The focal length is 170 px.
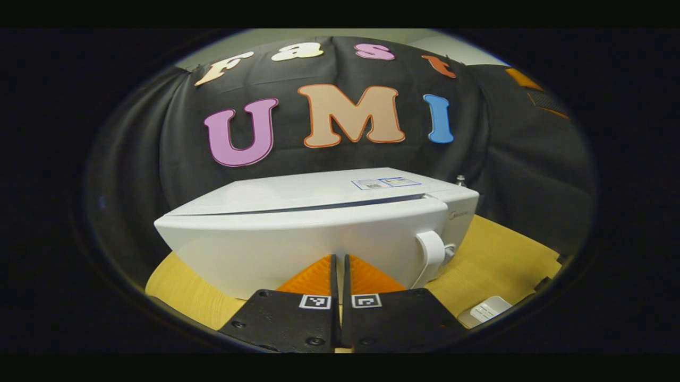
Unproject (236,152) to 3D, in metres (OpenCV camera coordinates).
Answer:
(-0.364, -0.174, 0.494)

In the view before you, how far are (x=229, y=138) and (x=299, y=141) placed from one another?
26.0 centimetres

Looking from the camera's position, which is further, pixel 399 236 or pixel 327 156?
pixel 327 156

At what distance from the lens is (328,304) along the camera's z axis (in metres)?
0.069

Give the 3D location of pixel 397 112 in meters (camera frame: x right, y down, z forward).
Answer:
(0.210, -0.354, 0.533)

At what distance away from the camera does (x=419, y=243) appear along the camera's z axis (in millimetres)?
154

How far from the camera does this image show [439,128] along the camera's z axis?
0.579 metres

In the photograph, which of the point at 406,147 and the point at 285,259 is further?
the point at 406,147

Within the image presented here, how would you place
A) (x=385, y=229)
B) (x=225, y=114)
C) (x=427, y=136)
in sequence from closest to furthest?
1. (x=385, y=229)
2. (x=225, y=114)
3. (x=427, y=136)

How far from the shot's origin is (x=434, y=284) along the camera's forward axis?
247 mm

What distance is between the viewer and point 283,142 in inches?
20.33

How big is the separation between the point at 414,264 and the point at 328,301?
0.133 m

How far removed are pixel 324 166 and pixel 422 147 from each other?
401mm

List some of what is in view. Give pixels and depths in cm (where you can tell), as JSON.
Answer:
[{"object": "desk", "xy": [494, 254]}, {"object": "microwave", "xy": [297, 233], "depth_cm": 13.1}, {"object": "handle", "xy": [431, 253], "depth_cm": 13.5}, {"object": "small white tray", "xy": [484, 312]}]

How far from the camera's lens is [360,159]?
0.585m

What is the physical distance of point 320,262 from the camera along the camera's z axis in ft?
0.413

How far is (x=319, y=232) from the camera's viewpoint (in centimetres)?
13.2

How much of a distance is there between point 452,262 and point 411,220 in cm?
28.8
